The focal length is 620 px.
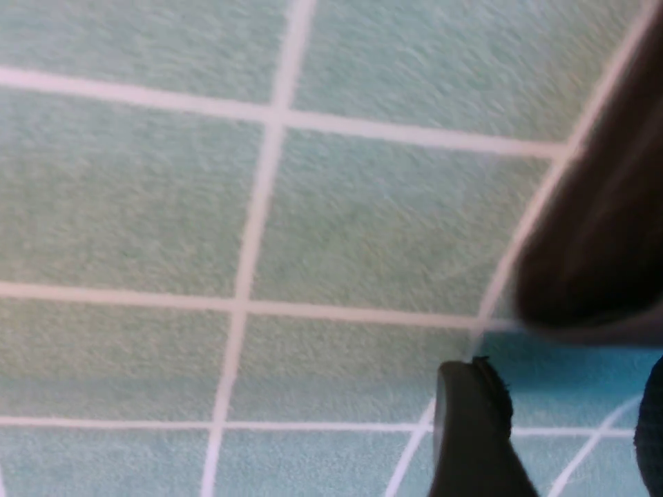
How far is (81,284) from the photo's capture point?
0.112 metres

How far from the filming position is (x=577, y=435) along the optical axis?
16.3cm

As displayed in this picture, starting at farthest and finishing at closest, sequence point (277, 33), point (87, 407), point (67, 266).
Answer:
1. point (87, 407)
2. point (67, 266)
3. point (277, 33)

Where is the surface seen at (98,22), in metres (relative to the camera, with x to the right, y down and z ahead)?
(-0.031, -0.030, 0.085)

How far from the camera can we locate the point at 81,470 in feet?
0.480

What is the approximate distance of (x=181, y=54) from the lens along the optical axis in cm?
8.9

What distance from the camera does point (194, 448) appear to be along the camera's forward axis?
0.482 feet

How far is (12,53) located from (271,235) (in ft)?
0.156

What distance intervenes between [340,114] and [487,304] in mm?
54

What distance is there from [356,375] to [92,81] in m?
0.081

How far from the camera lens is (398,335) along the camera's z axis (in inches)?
5.14

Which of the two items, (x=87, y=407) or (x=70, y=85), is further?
(x=87, y=407)

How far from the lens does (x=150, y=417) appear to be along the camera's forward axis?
0.137 m

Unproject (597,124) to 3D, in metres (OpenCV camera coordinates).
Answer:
(0.044, -0.020, 0.104)

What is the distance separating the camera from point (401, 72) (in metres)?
0.094

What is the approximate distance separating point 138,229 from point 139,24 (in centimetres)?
3.5

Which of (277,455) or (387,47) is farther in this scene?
(277,455)

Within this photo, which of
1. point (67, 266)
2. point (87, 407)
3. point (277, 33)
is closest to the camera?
point (277, 33)

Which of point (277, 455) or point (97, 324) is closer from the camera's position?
point (97, 324)

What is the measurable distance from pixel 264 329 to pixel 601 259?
6.5 centimetres

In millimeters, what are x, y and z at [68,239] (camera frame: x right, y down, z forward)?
(-44, -2, 106)

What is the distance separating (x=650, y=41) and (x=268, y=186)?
6.3 centimetres

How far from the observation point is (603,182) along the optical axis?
0.107 meters
